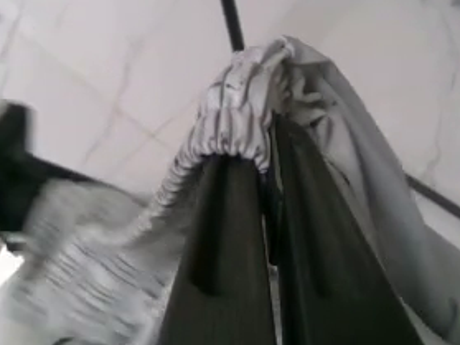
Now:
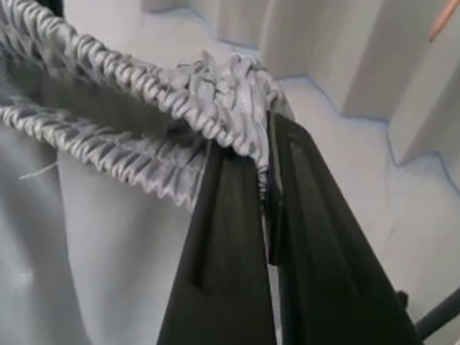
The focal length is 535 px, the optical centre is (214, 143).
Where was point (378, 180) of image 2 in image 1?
out of view
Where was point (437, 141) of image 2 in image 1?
out of view
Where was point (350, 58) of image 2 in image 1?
out of view
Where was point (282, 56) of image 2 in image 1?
out of view
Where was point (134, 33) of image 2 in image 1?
out of view
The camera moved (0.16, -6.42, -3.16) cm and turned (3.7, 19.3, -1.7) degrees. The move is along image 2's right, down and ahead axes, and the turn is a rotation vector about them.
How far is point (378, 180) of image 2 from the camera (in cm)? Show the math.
In image 1: out of view, so can't triangulate
Estimated depth ≈ 128.8 cm
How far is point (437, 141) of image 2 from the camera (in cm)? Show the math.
In image 1: out of view, so can't triangulate
Estimated depth ≈ 126.8 cm
